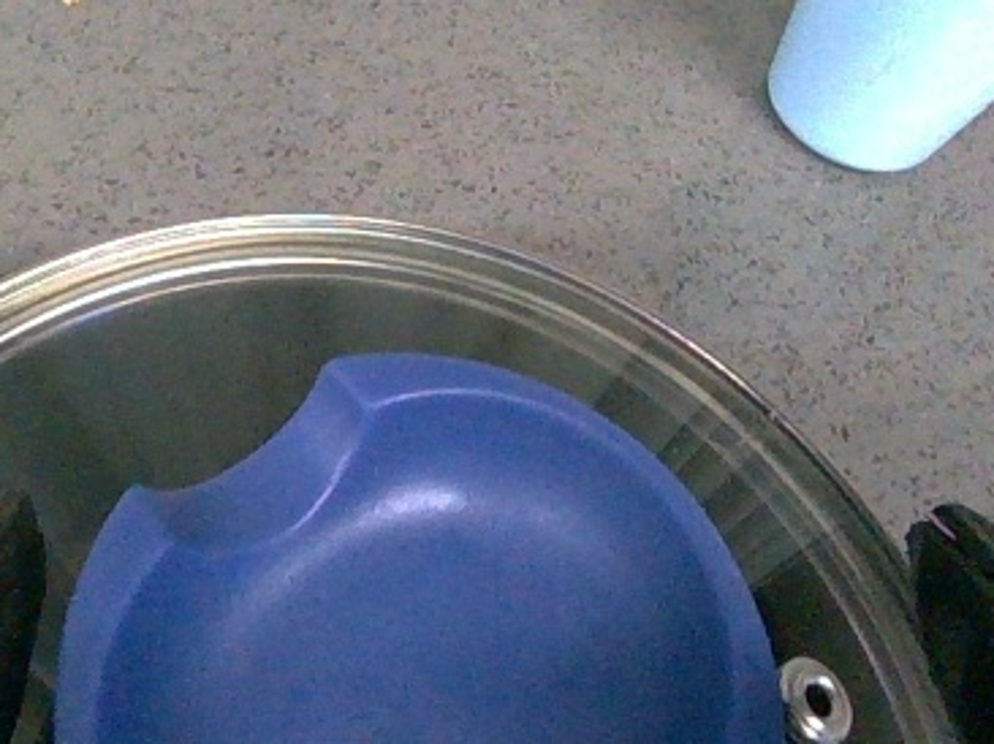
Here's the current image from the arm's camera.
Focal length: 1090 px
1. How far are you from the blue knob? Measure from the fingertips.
1.3 centimetres
